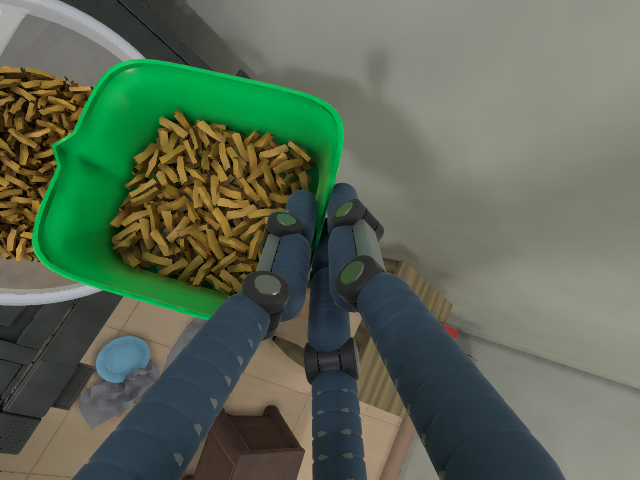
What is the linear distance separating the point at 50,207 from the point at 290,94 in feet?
0.44

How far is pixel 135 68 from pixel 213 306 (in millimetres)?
138

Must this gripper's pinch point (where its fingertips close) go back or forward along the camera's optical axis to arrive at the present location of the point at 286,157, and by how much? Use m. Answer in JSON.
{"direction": "forward", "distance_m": 0.035}

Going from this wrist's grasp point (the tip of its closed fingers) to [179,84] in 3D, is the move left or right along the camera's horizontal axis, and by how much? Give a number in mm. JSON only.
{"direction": "left", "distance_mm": 81}

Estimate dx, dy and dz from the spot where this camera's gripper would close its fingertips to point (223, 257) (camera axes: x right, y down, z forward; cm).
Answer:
(-6.2, 2.1, 3.5)

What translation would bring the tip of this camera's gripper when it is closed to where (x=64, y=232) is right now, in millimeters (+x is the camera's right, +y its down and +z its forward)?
(-135, 7, 3)

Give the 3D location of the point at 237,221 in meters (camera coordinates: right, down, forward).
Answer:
(-0.051, -0.011, 0.201)

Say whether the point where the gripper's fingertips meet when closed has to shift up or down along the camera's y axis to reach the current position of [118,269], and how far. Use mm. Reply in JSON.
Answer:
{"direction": "down", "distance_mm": 27}

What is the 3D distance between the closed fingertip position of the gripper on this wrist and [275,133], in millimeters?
72

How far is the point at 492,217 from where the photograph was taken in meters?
0.68

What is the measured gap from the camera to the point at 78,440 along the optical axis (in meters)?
0.90

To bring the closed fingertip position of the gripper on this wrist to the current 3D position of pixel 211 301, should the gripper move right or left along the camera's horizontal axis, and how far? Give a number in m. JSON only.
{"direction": "left", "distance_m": 0.058}

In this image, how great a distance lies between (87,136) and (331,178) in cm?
13.4

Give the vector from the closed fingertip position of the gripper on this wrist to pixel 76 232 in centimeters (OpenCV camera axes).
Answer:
(-13.4, 0.7, 1.0)

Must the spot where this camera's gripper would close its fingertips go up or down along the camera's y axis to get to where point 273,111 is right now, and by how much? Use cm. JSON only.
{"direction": "up", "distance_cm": 6.2}

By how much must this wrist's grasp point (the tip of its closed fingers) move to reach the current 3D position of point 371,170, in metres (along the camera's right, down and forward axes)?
(0.115, -0.148, 0.576)

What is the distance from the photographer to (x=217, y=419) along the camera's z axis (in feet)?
3.45

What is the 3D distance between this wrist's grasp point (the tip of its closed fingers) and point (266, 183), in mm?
58

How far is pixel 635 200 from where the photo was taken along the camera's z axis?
0.47 meters

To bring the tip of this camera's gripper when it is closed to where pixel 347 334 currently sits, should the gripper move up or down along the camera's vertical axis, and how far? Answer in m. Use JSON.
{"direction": "down", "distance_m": 0.044}
